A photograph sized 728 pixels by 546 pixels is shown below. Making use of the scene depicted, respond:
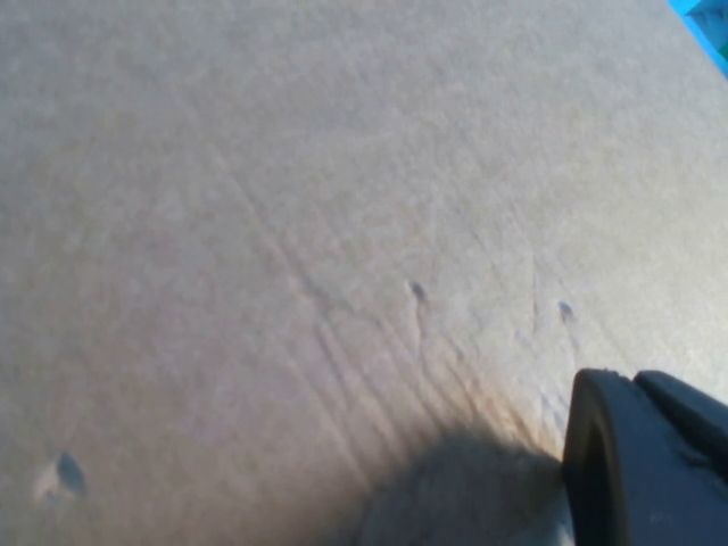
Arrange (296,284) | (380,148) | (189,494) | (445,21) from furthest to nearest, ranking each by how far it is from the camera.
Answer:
(445,21) > (380,148) > (296,284) > (189,494)

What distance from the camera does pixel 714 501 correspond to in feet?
0.256

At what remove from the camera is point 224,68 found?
0.129 metres

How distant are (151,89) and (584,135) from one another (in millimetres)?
118

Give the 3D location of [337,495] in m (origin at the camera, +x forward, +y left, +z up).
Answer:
(0.101, 0.003, -0.031)

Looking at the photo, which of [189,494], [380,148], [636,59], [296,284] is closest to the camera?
[189,494]

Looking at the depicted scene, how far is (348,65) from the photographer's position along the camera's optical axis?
0.149 metres

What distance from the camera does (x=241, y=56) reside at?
0.133m

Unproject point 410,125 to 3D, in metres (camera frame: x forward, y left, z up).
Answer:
(0.150, -0.012, 0.034)

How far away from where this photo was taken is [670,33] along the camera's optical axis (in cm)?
25.3

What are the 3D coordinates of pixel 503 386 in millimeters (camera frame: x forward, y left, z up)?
(129, -27, -20)

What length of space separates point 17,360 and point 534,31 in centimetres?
16.7

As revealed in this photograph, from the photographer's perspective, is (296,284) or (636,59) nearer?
(296,284)

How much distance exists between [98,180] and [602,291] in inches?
4.38

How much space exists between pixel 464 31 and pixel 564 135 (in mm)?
38

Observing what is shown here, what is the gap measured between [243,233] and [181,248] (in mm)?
12

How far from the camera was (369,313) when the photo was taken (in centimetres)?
12.0

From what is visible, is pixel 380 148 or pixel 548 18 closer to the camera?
pixel 380 148

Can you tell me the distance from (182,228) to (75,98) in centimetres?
2.7

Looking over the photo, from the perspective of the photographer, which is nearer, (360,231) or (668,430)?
(668,430)

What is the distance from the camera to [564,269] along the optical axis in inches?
6.13

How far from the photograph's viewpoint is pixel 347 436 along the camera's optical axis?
10.7cm

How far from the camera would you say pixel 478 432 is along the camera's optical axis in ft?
0.395
